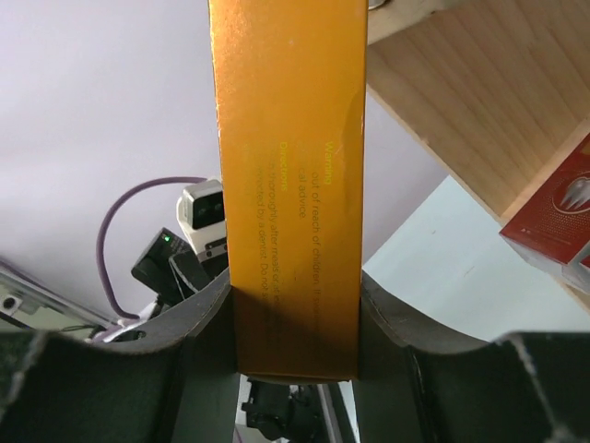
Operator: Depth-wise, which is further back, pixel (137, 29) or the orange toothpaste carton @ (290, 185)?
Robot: Pixel (137, 29) is the farther one.
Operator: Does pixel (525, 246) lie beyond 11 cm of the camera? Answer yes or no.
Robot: Yes.
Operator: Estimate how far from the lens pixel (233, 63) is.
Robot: 9 cm or so.
